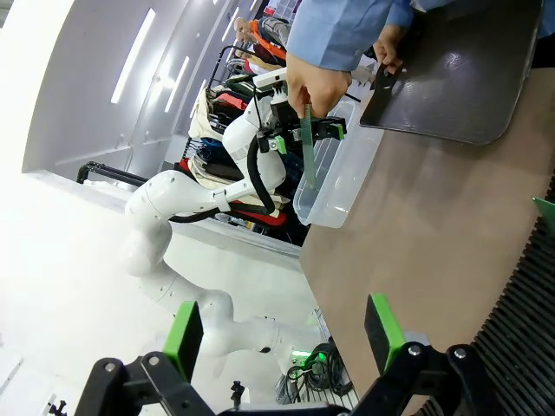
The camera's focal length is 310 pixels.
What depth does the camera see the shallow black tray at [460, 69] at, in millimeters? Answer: 423 mm from the camera.
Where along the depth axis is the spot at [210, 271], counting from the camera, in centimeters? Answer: Depth: 201.7 cm.
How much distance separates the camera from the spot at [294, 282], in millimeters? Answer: Roughly 2103 mm from the viewpoint.
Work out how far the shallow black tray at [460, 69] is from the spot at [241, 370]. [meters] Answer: ~2.341 m
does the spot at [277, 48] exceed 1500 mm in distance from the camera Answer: yes
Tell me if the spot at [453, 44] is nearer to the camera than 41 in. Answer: yes
